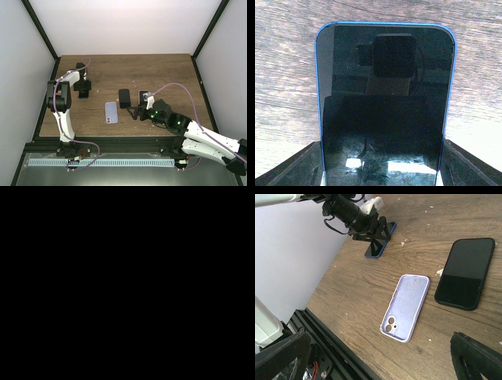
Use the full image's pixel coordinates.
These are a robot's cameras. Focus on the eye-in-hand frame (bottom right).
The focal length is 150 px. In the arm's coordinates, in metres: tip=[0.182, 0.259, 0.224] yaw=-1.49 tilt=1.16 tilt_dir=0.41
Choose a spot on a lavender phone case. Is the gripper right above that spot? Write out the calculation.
Lavender phone case: pixel (406, 306)
Where the gripper would land: (459, 372)
Error right in the image ≈ -0.072 m
Error up in the image ≈ 0.133 m
Image right, in the arm's axes = (cos(yaw), sin(yaw)) = (cos(-1.49), sin(-1.49)) = (0.081, -0.997)
Image up, in the arm's axes = (-sin(yaw), cos(yaw)) = (0.997, 0.081)
Move = error right × image right + error up × image up = -0.072 × (0.081, -0.997) + 0.133 × (0.997, 0.081) = (0.127, 0.083) m
Target = tip + move = (0.182, 0.259) + (0.127, 0.083) = (0.309, 0.342) m
Distance to move = √(0.127² + 0.083²) = 0.152 m
Lined up (within 0.02 m)? 0.152 ≥ 0.02, so no
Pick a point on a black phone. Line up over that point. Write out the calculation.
Black phone: pixel (465, 273)
Where the gripper would land: (459, 372)
Error right in the image ≈ 0.060 m
Error up in the image ≈ 0.159 m
Image right, in the arm's axes = (cos(yaw), sin(yaw)) = (cos(-1.49), sin(-1.49)) = (0.081, -0.997)
Image up, in the arm's axes = (-sin(yaw), cos(yaw)) = (0.997, 0.081)
Move = error right × image right + error up × image up = 0.060 × (0.081, -0.997) + 0.159 × (0.997, 0.081) = (0.163, -0.047) m
Target = tip + move = (0.182, 0.259) + (0.163, -0.047) = (0.345, 0.212) m
Distance to move = √(0.163² + (-0.047)²) = 0.170 m
Lined up before moving (within 0.02 m)? 0.170 ≥ 0.02, so no
